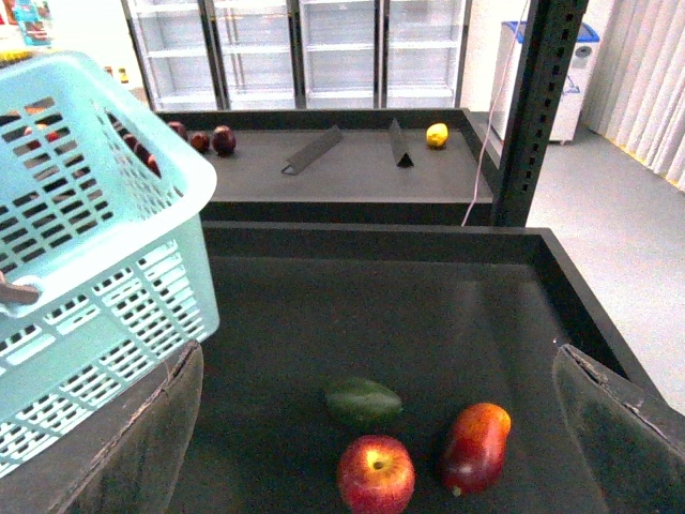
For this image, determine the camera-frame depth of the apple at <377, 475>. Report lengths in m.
roughly 0.430 metres
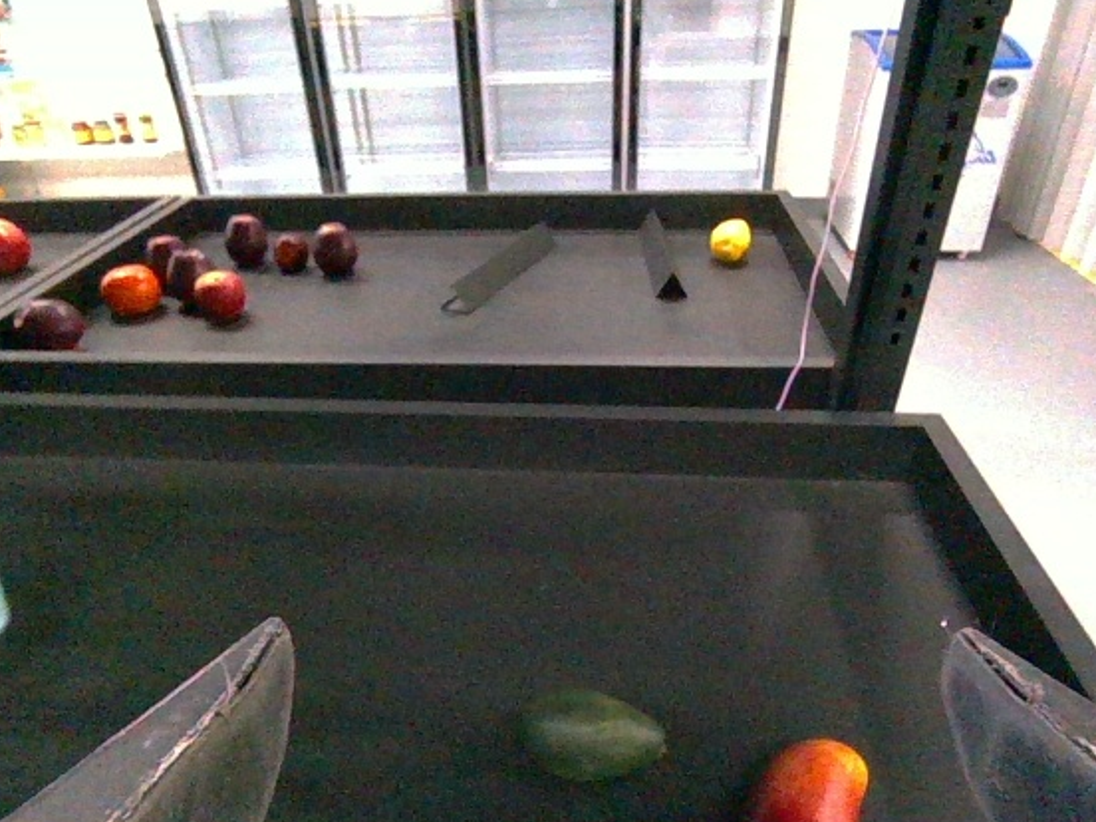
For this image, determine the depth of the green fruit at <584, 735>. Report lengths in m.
roughly 0.516 metres
